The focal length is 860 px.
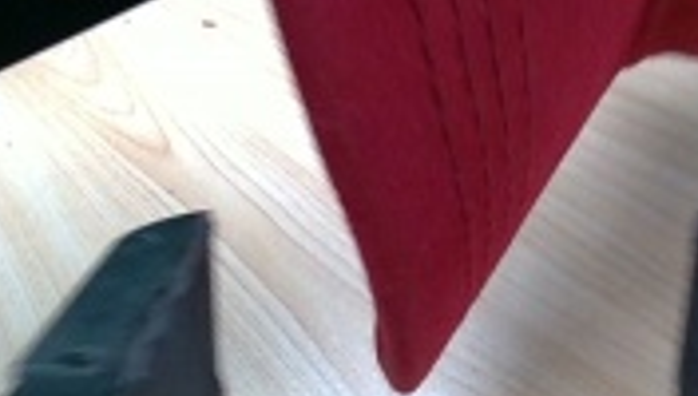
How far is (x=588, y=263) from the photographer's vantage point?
0.788 feet

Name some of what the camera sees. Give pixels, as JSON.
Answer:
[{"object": "red brim", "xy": [469, 41]}]

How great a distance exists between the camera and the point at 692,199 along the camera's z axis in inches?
9.86

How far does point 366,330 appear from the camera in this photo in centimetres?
24.0

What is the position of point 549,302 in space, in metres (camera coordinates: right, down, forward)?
(0.055, 0.029, 0.232)

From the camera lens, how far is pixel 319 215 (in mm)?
285

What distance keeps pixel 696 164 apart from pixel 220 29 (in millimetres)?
234

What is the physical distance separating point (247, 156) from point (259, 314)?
85mm

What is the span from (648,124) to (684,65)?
38 millimetres

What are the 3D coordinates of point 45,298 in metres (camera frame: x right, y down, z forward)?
(-0.099, 0.033, 0.283)

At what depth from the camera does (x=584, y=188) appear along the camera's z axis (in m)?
0.265

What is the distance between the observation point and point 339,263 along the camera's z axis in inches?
10.39

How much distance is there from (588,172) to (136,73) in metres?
0.217

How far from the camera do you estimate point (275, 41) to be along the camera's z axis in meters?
0.389

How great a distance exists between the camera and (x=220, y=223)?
293mm
